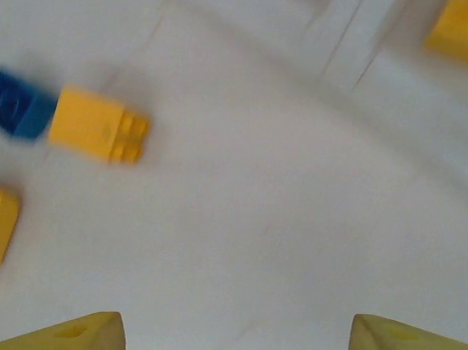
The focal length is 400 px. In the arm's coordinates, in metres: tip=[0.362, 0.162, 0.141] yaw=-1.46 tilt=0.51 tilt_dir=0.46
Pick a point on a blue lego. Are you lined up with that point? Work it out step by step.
Blue lego: pixel (14, 103)
Spot straight below the gripper: (279, 255)
Gap right in the image ≈ -0.153 m
Gap up in the image ≈ 0.086 m
Image right, in the arm's axes = (cos(yaw), sin(yaw)) = (cos(-1.46), sin(-1.46)) = (0.111, -0.994)
Image up, in the arm's axes = (-sin(yaw), cos(yaw)) = (0.994, 0.111)
Move = gap right · image right + gap up · image up = -0.153 · (0.111, -0.994) + 0.086 · (0.994, 0.111) = (0.069, 0.162) m
Goal = tip + move = (0.362, 0.162) + (0.069, 0.162) = (0.431, 0.324) m
Distance to move = √(0.069² + 0.162²) = 0.176 m
Lined up (within 0.02 m)? 0.176 ≥ 0.02, so no
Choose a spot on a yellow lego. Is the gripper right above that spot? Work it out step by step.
Yellow lego: pixel (94, 125)
Spot straight below the gripper: (279, 255)
Gap right in the image ≈ -0.094 m
Gap up in the image ≈ 0.069 m
Image right, in the arm's axes = (cos(yaw), sin(yaw)) = (cos(-1.46), sin(-1.46)) = (0.111, -0.994)
Image up, in the arm's axes = (-sin(yaw), cos(yaw)) = (0.994, 0.111)
Move = gap right · image right + gap up · image up = -0.094 · (0.111, -0.994) + 0.069 · (0.994, 0.111) = (0.058, 0.101) m
Goal = tip + move = (0.362, 0.162) + (0.058, 0.101) = (0.420, 0.263) m
Distance to move = √(0.058² + 0.101²) = 0.116 m
Lined up (within 0.02 m)? 0.116 ≥ 0.02, so no
